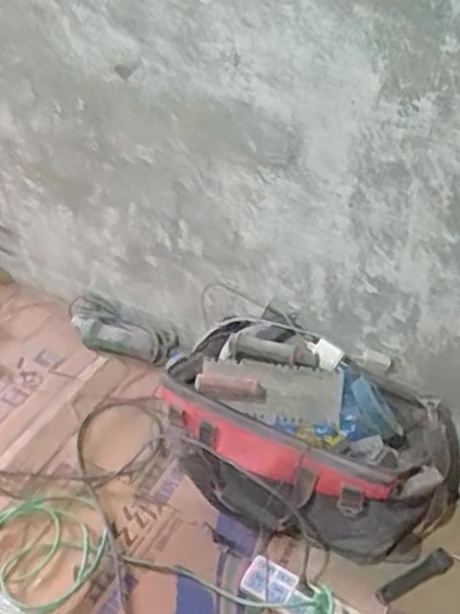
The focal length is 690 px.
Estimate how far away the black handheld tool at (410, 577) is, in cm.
130.1
